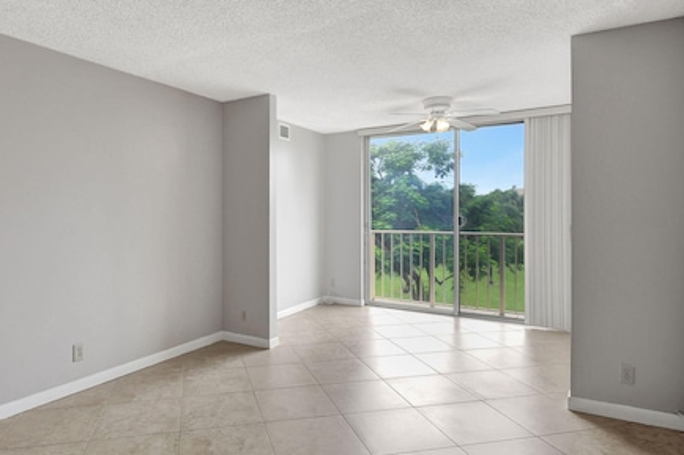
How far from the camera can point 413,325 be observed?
5.45 m

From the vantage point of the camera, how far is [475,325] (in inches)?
218

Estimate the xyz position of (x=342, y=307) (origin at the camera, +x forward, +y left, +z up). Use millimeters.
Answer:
(6337, 28, -1094)

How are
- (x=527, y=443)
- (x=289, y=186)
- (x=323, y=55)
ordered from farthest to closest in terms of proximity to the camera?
(x=289, y=186)
(x=323, y=55)
(x=527, y=443)

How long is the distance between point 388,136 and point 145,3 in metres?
4.31

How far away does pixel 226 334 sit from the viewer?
462cm

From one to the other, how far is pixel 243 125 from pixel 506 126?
127 inches

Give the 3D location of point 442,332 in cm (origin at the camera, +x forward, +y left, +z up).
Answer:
(515, -105, -113)

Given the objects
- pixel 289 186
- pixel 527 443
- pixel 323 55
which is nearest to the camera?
pixel 527 443

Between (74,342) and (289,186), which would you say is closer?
(74,342)

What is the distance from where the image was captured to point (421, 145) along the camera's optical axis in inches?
242

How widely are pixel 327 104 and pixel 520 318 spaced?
11.4 feet

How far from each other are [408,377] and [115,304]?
2.43 m

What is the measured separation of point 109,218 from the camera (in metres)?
3.39

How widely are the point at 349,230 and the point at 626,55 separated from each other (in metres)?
3.99

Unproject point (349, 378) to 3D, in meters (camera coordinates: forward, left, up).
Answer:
(3.68, -0.03, -1.19)

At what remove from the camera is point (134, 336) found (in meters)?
3.65

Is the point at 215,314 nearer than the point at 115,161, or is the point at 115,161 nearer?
the point at 115,161

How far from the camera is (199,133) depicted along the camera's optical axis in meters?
4.27

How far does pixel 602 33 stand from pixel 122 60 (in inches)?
131

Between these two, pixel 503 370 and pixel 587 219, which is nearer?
pixel 587 219

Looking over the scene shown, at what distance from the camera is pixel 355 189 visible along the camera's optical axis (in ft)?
21.0

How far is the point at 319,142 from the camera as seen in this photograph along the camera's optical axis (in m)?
6.44
